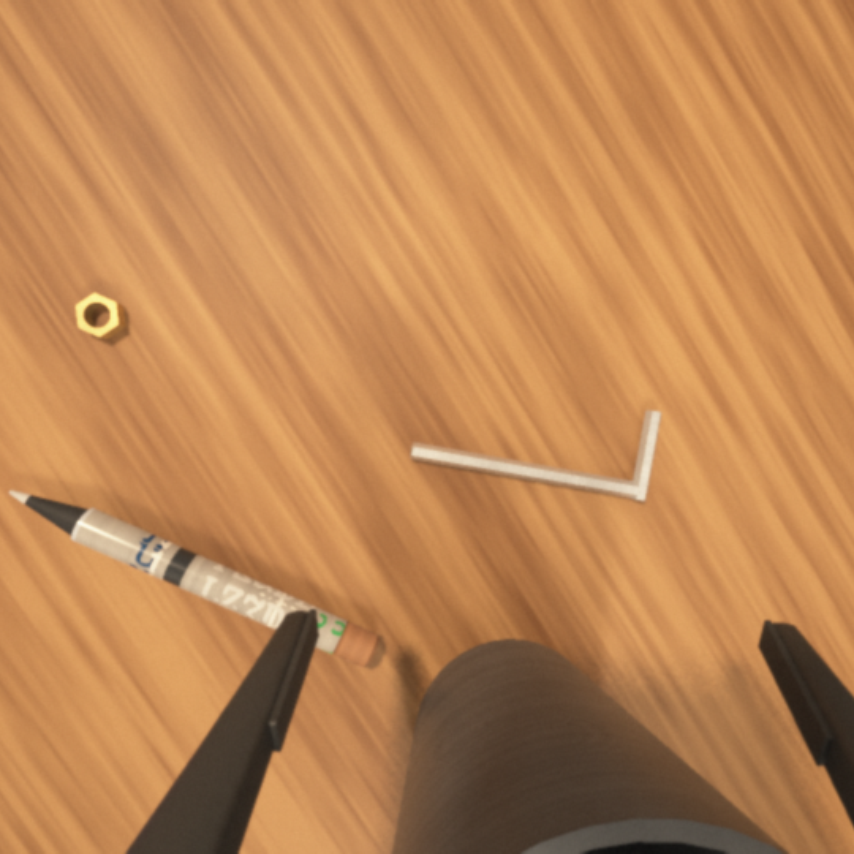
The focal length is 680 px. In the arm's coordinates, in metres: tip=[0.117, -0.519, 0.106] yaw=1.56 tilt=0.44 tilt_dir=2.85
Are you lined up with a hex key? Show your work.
Hex key: pixel (554, 473)
Spot straight below the gripper: (487, 549)
Error right in the image ~ 0.017 m
Error up in the image ~ 0.022 m
Image right, in the arm's axes = (cos(yaw), sin(yaw)) = (cos(1.56), sin(1.56)) = (0.011, 1.000)
Image up, in the arm's axes = (-sin(yaw), cos(yaw)) = (-1.000, 0.011)
Move = error right * image right + error up * image up = 0.017 * (0.011, 1.000) + 0.022 * (-1.000, 0.011) = (-0.022, 0.017) m
New position = tip + move = (0.117, -0.519) + (-0.022, 0.017) = (0.095, -0.502) m
Distance to move = sqrt((-0.022)**2 + 0.017**2) = 0.028 m
Lined up (within 0.02 m)? 0.028 >= 0.02, so no
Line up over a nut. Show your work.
Nut: pixel (89, 309)
Spot straight below the gripper: (487, 549)
Error right in the image ~ -0.105 m
Error up in the image ~ 0.063 m
Image right, in the arm's axes = (cos(yaw), sin(yaw)) = (cos(1.56), sin(1.56)) = (0.011, 1.000)
Image up, in the arm's axes = (-sin(yaw), cos(yaw)) = (-1.000, 0.011)
Move = error right * image right + error up * image up = -0.105 * (0.011, 1.000) + 0.063 * (-1.000, 0.011) = (-0.064, -0.104) m
New position = tip + move = (0.117, -0.519) + (-0.064, -0.104) = (0.053, -0.623) m
Distance to move = sqrt((-0.064)**2 + (-0.104)**2) = 0.122 m
Lined up before moving (within 0.02 m)? 0.122 >= 0.02, so no
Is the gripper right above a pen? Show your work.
Pen: pixel (200, 574)
Spot straight below the gripper: (487, 549)
Error right in the image ~ -0.075 m
Error up in the image ~ -0.004 m
Image right, in the arm's axes = (cos(yaw), sin(yaw)) = (cos(1.56), sin(1.56)) = (0.011, 1.000)
Image up, in the arm's axes = (-sin(yaw), cos(yaw)) = (-1.000, 0.011)
Move = error right * image right + error up * image up = -0.075 * (0.011, 1.000) + (-0.004) * (-1.000, 0.011) = (0.003, -0.075) m
New position = tip + move = (0.117, -0.519) + (0.003, -0.075) = (0.120, -0.594) m
Distance to move = sqrt(0.003**2 + (-0.075)**2) = 0.075 m
Lined up (within 0.02 m)? 0.075 >= 0.02, so no
